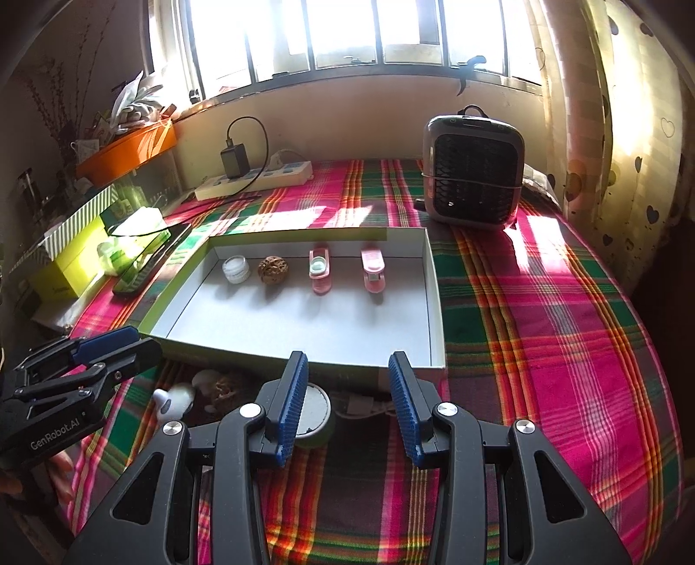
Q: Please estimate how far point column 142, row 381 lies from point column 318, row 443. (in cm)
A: around 17.6cm
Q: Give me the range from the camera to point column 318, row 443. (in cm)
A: around 13.8cm
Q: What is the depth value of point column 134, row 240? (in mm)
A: around 335mm
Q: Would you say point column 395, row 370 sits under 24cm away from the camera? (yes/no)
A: yes
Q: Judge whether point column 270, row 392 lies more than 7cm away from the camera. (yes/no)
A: yes
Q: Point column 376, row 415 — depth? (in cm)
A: around 15.5cm
